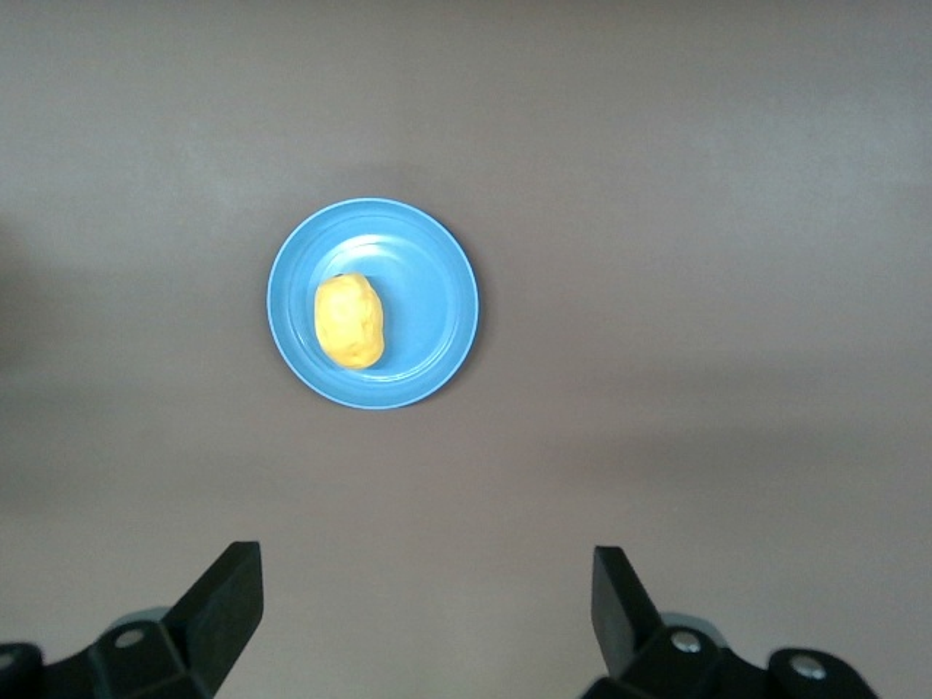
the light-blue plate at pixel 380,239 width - 20 centimeters
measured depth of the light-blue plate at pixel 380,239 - 53 centimeters
